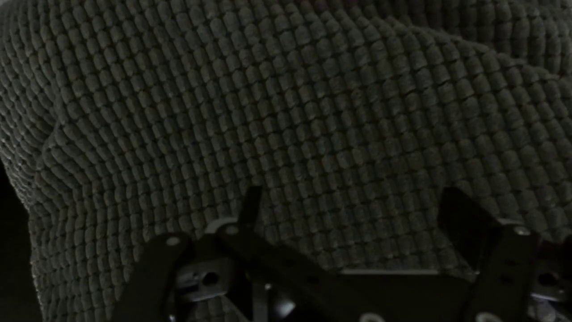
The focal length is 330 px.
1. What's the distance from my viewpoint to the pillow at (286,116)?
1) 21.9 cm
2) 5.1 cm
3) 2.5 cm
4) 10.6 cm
1
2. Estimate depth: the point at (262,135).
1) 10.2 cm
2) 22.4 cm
2
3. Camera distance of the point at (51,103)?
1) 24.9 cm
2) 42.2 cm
1
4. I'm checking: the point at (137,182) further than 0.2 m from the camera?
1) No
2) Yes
2
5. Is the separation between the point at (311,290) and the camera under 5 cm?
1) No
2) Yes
1
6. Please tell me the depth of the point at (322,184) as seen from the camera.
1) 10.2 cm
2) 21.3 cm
2
